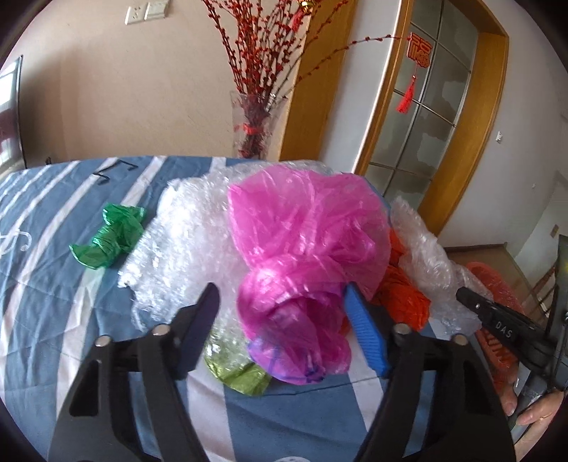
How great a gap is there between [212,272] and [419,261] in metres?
0.208

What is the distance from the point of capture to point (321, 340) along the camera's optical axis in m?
0.110

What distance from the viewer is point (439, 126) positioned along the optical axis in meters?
1.151

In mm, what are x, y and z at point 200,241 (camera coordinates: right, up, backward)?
(-54, -6, -135)

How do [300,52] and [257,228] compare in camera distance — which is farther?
[300,52]

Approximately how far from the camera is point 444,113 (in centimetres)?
107.6

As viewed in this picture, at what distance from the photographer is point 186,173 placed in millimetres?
365

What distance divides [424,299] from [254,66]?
1.563 ft

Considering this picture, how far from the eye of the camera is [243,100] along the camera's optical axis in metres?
0.412

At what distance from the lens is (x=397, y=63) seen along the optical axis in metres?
0.616

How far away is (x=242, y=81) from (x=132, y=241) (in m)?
0.395

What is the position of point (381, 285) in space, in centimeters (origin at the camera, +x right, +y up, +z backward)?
(9.1, -4.8, -18.1)

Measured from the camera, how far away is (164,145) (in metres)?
0.737

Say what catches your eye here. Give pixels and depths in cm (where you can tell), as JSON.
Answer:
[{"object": "small green bag", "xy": [113, 234], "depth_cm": 19.1}, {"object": "blue-and-white striped cloth", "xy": [46, 227]}, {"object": "yellow-green scrap", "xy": [241, 376], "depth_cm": 13.5}, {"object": "pink bag", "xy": [302, 242], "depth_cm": 12.6}]

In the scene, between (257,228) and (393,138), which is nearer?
(257,228)

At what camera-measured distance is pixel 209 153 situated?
807mm

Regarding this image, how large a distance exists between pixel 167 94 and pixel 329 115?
2.092ft
